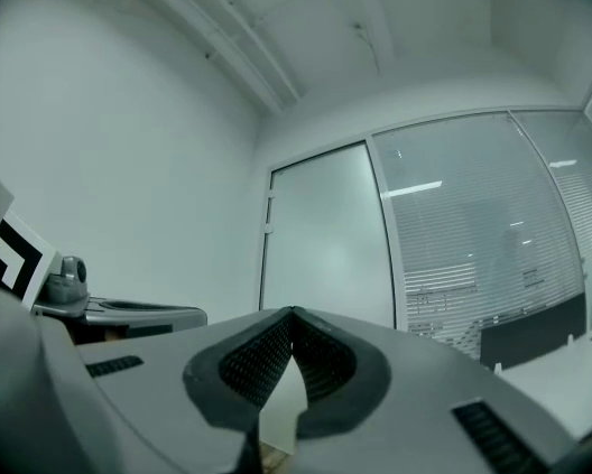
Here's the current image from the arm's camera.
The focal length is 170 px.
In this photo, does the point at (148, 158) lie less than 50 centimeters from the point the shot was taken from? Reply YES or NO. NO
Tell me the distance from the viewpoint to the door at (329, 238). ~111.4 centimeters
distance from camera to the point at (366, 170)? ~110.7 centimeters
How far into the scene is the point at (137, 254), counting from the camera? ~74.5 centimeters
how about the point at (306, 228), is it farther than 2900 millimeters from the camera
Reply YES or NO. NO
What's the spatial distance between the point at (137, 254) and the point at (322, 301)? ~111.9 centimeters
